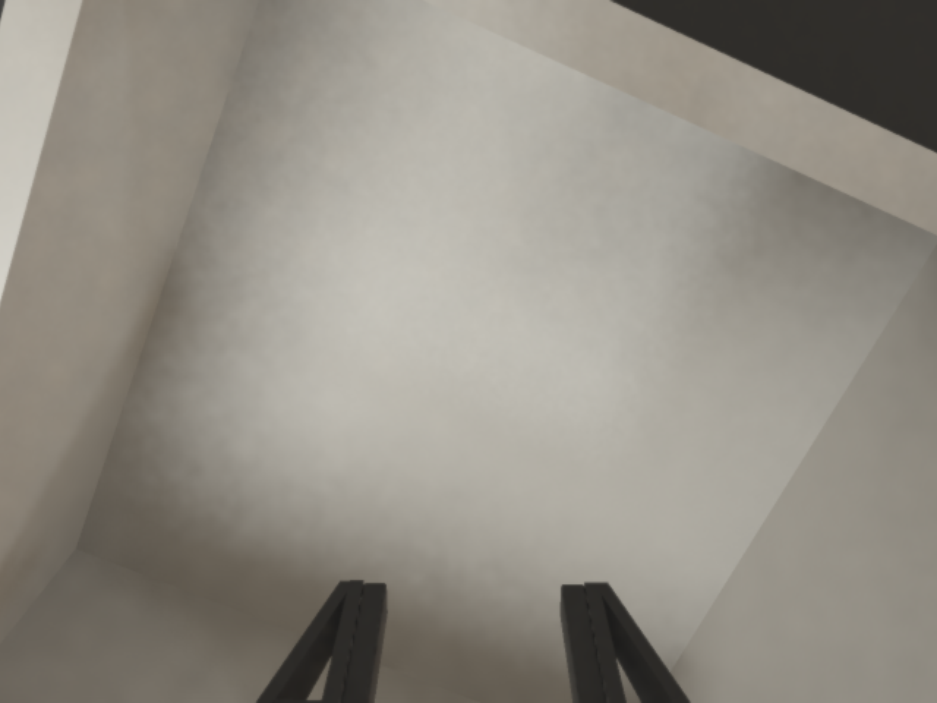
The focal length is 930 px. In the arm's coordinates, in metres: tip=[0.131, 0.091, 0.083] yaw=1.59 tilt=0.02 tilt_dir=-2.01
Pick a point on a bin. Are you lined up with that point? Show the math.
Bin: pixel (466, 371)
Where the gripper would land: (479, 392)
Error right in the image ~ -0.002 m
Error up in the image ~ 0.004 m
Image right, in the arm's axes = (cos(yaw), sin(yaw)) = (cos(1.59), sin(1.59)) = (-0.019, 1.000)
Image up, in the arm's axes = (-sin(yaw), cos(yaw)) = (-1.000, -0.019)
Move = error right * image right + error up * image up = -0.002 * (-0.019, 1.000) + 0.004 * (-1.000, -0.019) = (-0.004, -0.002) m
Goal = tip + move = (0.131, 0.091) + (-0.004, -0.002) = (0.127, 0.089) m
Length of the move = sqrt((-0.004)**2 + (-0.002)**2) = 0.004 m
Lined up (within 0.02 m)? 0.004 < 0.02, so yes
